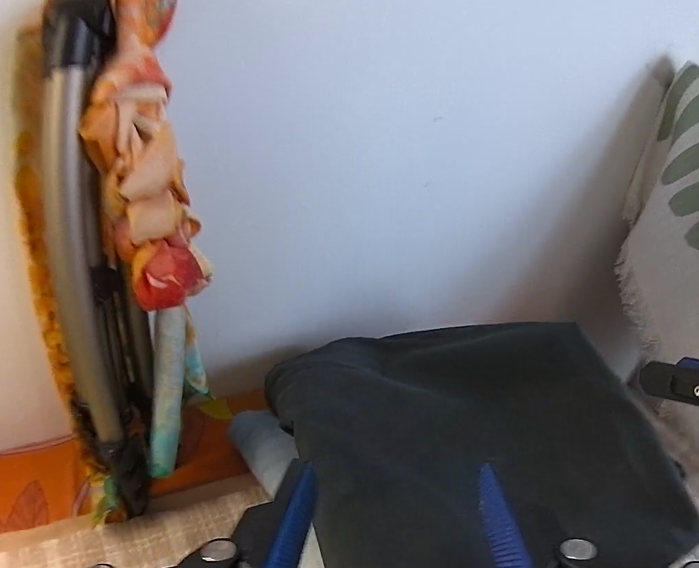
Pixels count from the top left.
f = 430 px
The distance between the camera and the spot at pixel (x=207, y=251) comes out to 27 cm.
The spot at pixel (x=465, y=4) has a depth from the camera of 25 cm.
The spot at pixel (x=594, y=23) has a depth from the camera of 29 cm.
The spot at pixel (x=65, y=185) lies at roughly 15 cm from the camera.
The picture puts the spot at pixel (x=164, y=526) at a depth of 22 cm.
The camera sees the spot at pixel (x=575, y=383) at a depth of 24 cm.
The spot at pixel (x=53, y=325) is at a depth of 22 cm.
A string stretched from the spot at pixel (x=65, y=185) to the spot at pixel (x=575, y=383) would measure 31 cm.
